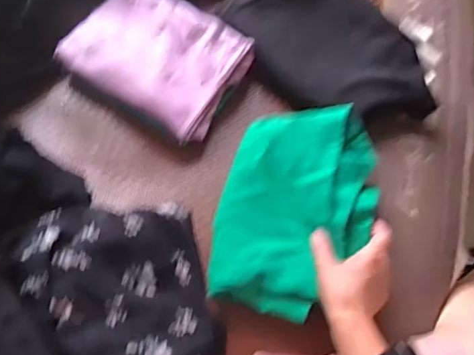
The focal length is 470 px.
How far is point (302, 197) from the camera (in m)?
0.54
